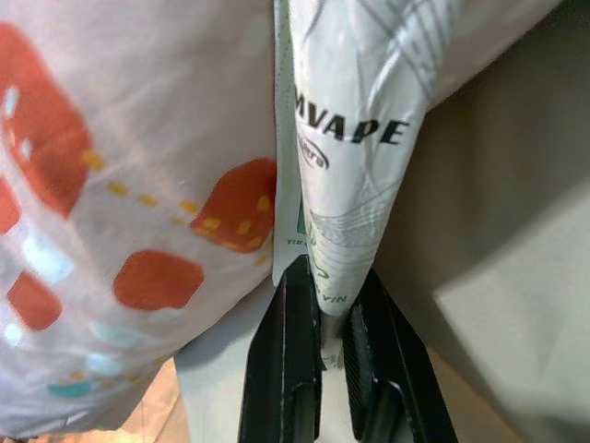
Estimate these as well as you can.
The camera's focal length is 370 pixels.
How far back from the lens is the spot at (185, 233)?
roughly 8.8 centimeters
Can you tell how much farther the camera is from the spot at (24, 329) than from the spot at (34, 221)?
roughly 3.6 centimeters
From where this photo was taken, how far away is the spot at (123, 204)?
roughly 8.0 centimeters
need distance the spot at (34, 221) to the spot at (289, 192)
roughly 5.9 centimeters
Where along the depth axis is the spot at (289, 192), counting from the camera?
roughly 8.1 centimeters
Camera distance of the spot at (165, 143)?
roughly 7.0 centimeters
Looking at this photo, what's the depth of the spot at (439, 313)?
roughly 9.3 centimeters
